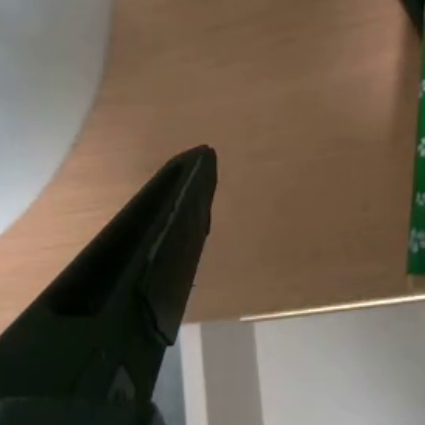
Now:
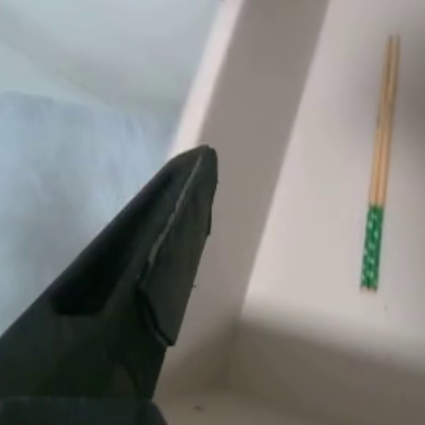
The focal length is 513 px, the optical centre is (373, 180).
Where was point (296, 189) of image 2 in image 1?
[278, 394]
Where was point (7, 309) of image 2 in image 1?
out of view
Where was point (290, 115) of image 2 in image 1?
[251, 338]
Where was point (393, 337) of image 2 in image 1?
out of view
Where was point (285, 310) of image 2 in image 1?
out of view
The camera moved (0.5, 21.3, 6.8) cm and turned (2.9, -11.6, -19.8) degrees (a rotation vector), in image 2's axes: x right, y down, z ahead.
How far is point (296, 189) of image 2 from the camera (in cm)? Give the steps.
Match in image 1: (278, 394)
Lens distortion: small
Corrected for the turn = (278, 394) rotated by (-2.9, 11.6, 19.8) degrees = (310, 390)
Disparity in y = 390 - 189 = 201 px
Pixels from centre = 390 - 180 = 210 px
Depth = (focal length * move down - pixels from centre * move ahead) / disparity = (513 * 21.3 - 210 * 6.8) / 201 = (10926.9 - 1428) / 201 = 9498.9 / 201 = 47.3 cm
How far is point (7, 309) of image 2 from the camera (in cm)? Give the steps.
Match in image 1: out of view, so can't triangulate
Estimated depth: about 96.6 cm
